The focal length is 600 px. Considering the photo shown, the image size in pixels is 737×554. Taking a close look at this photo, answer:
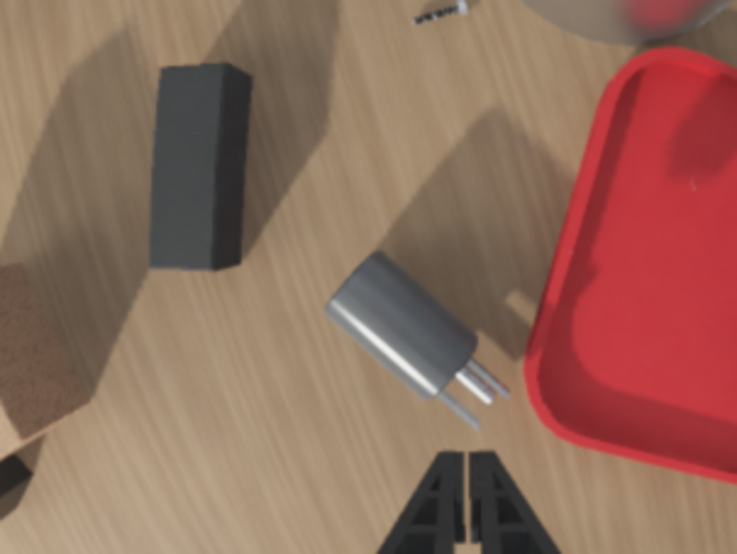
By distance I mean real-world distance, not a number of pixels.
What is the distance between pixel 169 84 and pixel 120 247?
0.063 m

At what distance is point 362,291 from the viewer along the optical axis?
16.2 cm

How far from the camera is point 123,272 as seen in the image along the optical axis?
203mm

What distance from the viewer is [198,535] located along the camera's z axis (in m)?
0.211

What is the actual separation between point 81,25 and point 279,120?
9.2 cm

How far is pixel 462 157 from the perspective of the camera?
180mm

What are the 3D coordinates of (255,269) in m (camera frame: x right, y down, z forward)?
(-0.037, -0.003, 0.195)

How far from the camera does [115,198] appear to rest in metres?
0.201

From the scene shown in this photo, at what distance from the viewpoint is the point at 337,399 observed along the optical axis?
0.195 metres

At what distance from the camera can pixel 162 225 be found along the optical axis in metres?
0.174

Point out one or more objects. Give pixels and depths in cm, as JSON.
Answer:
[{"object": "bolt", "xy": [440, 13], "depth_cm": 17.3}, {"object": "block", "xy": [198, 167], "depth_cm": 17.0}, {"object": "plug", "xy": [411, 333], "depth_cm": 16.1}]

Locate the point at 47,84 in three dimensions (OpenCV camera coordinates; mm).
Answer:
(-123, -75, 202)

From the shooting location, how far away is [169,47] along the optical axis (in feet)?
0.630
